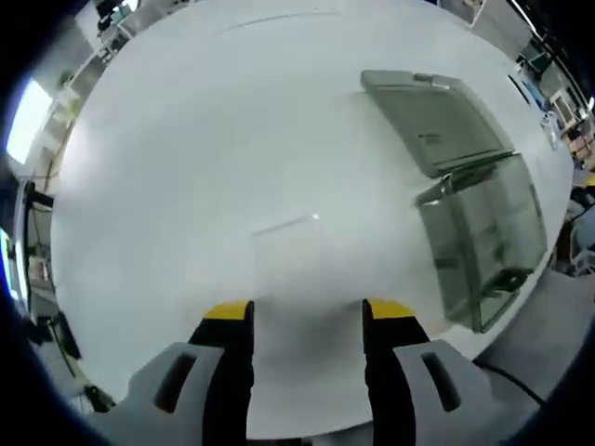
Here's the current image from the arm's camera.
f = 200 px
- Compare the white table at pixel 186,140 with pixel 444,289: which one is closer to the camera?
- pixel 444,289
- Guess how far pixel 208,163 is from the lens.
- around 15.0 cm
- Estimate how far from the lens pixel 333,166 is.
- around 14.8 cm
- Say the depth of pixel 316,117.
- around 15.9 cm
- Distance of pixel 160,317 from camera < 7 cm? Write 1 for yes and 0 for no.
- 0
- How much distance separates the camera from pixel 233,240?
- around 13.7 cm
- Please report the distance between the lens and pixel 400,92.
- around 14.5 cm
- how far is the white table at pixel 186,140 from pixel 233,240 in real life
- around 11.2 cm
